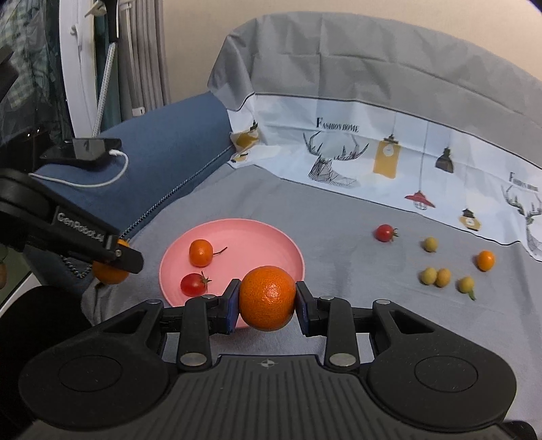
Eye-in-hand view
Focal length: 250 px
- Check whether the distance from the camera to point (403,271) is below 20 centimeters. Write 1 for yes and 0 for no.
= 0
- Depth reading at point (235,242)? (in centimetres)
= 40.4
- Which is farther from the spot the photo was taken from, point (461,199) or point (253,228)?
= point (461,199)
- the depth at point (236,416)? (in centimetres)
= 3.9
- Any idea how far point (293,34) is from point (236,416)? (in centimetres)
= 76.8
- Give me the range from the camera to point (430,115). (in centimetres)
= 51.7
